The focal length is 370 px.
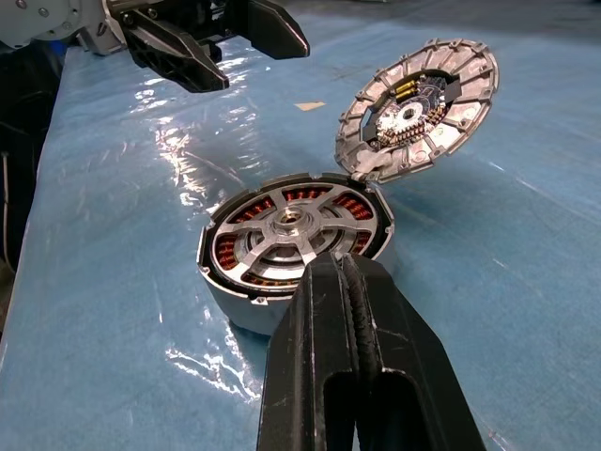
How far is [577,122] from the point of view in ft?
0.827

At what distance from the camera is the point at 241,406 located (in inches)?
5.66

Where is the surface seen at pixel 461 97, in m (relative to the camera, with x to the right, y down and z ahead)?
(0.082, -0.064, 0.179)

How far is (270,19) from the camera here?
0.212 m

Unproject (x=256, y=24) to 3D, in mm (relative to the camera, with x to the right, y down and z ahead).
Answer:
(-22, -124, 224)

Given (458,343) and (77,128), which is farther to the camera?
(77,128)

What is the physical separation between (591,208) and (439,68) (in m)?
0.106

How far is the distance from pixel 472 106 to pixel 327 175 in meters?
0.079

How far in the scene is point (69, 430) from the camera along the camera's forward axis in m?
0.148

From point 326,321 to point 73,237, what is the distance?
10.19 inches

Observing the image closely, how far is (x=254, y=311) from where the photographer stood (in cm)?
15.1

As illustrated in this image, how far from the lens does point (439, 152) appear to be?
170 mm

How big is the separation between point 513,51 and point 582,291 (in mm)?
335

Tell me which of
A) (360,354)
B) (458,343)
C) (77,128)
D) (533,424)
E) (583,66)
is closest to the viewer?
(360,354)

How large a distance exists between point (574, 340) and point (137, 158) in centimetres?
35.8

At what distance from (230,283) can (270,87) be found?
35.1 centimetres

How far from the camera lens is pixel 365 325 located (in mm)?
69

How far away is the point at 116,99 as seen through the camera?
0.557 metres

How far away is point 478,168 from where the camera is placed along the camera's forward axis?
0.236 meters

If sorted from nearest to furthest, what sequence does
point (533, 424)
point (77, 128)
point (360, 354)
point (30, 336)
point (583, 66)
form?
1. point (360, 354)
2. point (533, 424)
3. point (30, 336)
4. point (583, 66)
5. point (77, 128)

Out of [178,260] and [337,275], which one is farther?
[178,260]

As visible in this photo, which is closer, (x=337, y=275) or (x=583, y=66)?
(x=337, y=275)

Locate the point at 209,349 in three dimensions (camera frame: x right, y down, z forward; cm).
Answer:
(-3.7, 5.4, 16.8)
